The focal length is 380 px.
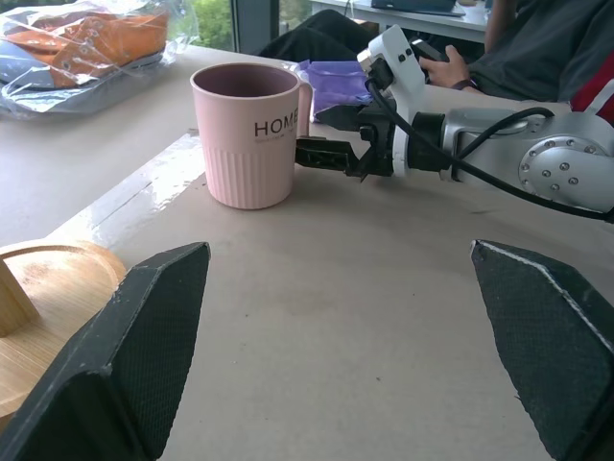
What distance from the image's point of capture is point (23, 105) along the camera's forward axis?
1.460ft

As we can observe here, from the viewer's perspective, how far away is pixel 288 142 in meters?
0.32

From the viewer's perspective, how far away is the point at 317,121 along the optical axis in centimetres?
47.3

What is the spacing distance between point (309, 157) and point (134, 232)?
164 millimetres

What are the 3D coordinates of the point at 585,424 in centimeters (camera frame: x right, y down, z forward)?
(4.6, 3.2, 6.1)

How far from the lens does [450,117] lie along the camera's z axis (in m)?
0.30

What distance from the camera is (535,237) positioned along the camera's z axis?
1.057 feet

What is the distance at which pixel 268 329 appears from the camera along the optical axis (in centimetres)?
24.2

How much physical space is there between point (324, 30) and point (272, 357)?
2.296 feet

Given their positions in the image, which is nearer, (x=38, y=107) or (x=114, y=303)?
(x=114, y=303)

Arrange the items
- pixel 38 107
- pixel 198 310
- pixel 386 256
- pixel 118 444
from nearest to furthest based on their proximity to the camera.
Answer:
1. pixel 118 444
2. pixel 198 310
3. pixel 386 256
4. pixel 38 107

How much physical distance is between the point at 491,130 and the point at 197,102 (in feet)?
0.73

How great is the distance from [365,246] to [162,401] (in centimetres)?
24.6

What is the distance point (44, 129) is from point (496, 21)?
3.234 ft

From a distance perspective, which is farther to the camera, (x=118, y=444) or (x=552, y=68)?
(x=552, y=68)

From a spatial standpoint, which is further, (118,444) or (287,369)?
(287,369)

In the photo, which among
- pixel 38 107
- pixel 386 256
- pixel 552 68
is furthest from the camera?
pixel 552 68

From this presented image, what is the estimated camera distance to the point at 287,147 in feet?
1.05

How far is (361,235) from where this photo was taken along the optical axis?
31.4 cm

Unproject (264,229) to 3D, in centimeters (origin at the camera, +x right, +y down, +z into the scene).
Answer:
(-3.6, -0.3, 31.5)

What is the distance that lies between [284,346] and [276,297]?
3.9cm

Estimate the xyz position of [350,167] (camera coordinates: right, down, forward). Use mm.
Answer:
(39, -58, 340)

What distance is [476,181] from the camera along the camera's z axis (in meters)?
0.30
